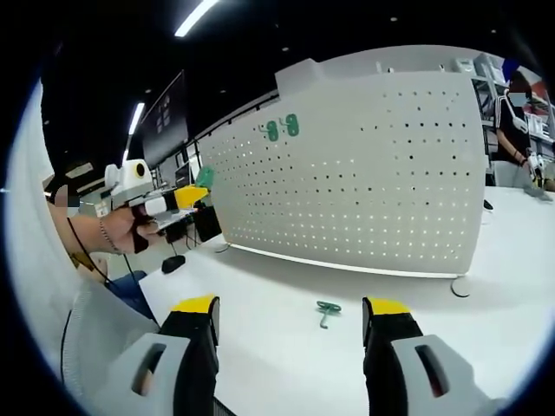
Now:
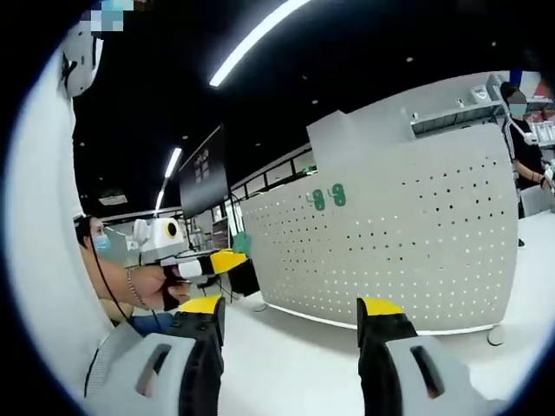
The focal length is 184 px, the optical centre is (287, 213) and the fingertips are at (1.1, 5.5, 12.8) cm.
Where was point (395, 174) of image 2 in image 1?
[352, 109]
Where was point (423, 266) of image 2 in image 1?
[384, 204]
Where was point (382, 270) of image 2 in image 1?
[342, 207]
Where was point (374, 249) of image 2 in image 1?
[331, 183]
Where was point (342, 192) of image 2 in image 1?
[296, 122]
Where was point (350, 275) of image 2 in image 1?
[310, 211]
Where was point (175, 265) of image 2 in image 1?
[142, 204]
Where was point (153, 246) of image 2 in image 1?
[123, 188]
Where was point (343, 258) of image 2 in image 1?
[300, 193]
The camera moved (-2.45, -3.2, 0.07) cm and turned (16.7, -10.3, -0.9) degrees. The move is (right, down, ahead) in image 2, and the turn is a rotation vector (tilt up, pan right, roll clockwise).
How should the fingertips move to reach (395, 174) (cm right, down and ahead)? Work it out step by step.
Same point in image 1: (352, 109)
Lens distortion: too large to triangulate
Estimated depth ≈ 26.7 cm
Right of the camera ≈ 18.3 cm
Down from the camera ≈ -6.5 cm
Offset = (right, down, depth) - fingertips = (18.3, -6.5, 26.7) - (1.1, 5.5, 12.8) = (17.2, -12.0, 13.9) cm
Between the fingers? no
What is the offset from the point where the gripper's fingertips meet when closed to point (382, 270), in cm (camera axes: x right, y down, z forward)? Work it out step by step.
Same point in image 1: (342, 207)
Lens distortion: too large to triangulate
Estimated depth ≈ 30.3 cm
Right of the camera ≈ 18.0 cm
Down from the camera ≈ 10.9 cm
Offset = (right, down, depth) - fingertips = (18.0, 10.9, 30.3) - (1.1, 5.5, 12.8) = (16.9, 5.4, 17.5) cm
Between the fingers? no
